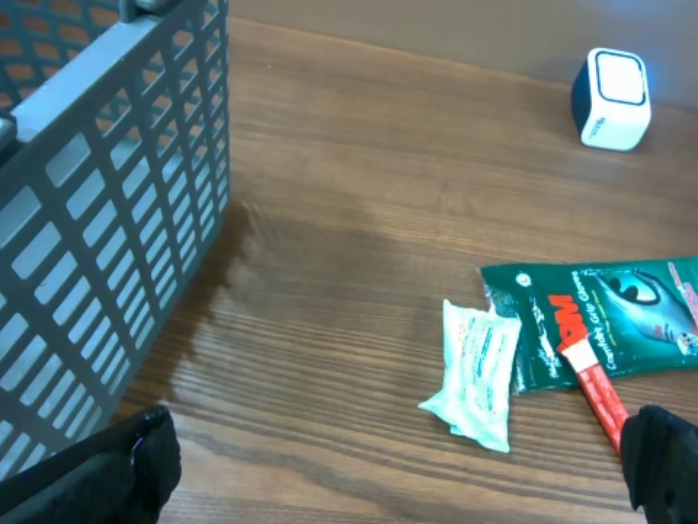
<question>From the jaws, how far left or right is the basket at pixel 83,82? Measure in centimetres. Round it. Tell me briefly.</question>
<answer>Looks like 13 centimetres left.</answer>
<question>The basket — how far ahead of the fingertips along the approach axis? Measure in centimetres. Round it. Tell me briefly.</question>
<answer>Something like 13 centimetres.</answer>
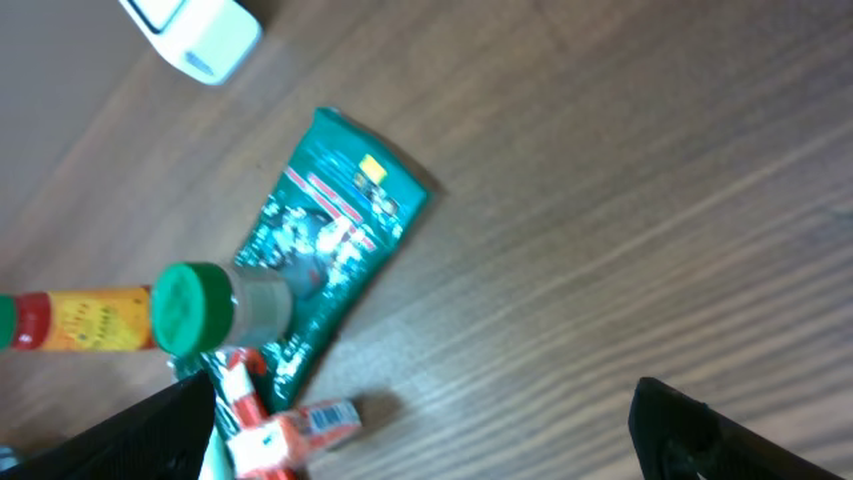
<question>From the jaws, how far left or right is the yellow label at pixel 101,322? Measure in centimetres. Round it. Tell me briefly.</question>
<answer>Looks like 27 centimetres left.</answer>
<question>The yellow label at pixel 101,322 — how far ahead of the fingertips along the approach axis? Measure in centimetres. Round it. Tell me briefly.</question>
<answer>Something like 22 centimetres.</answer>
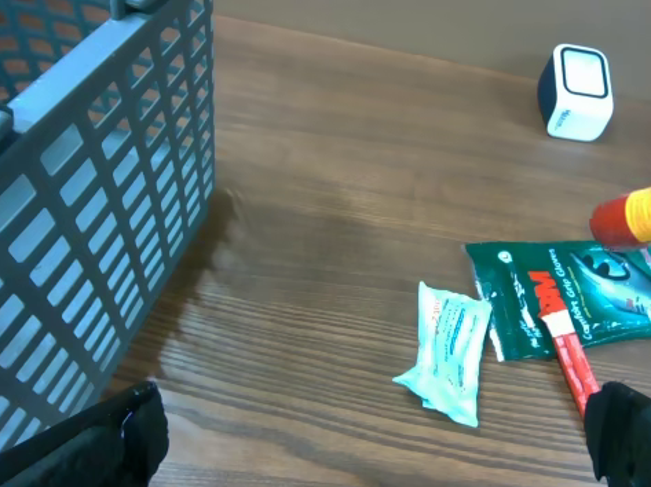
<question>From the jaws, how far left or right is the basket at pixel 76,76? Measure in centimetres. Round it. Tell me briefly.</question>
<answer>Looks like 13 centimetres left.</answer>
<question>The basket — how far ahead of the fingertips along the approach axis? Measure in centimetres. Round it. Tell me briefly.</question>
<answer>Something like 13 centimetres.</answer>
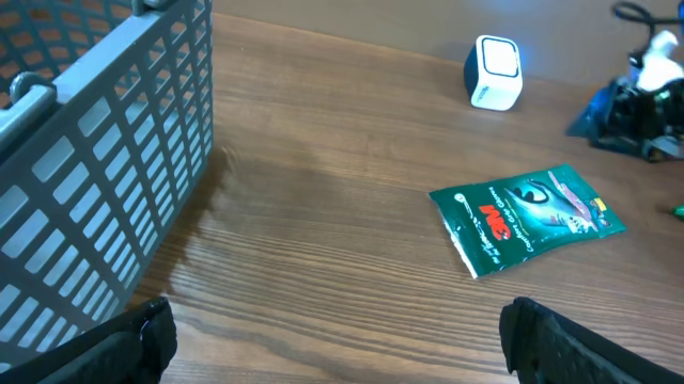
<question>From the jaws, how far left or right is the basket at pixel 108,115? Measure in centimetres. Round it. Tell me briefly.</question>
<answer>Looks like 15 centimetres left.</answer>
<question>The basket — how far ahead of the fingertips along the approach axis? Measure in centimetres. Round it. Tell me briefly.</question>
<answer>Something like 15 centimetres.</answer>
